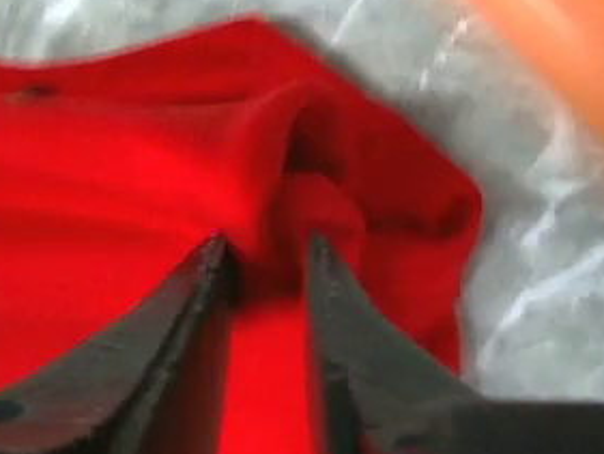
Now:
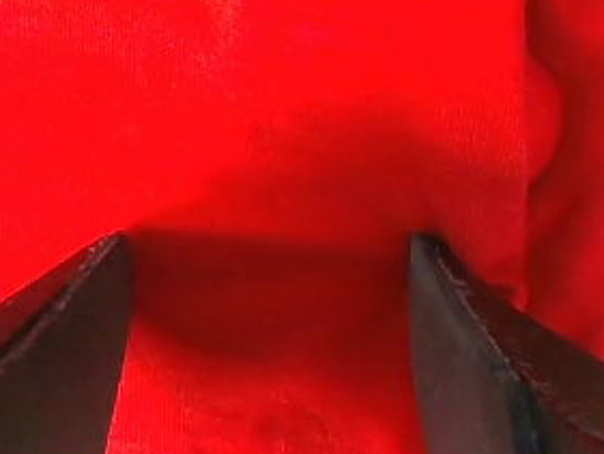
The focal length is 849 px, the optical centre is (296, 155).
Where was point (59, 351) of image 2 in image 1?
on the gripper
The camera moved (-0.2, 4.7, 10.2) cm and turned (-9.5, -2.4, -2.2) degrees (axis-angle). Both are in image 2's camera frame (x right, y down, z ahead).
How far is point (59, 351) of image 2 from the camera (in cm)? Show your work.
Match in image 1: it moves with the camera, so can't triangulate
Estimated depth ≈ 10.6 cm
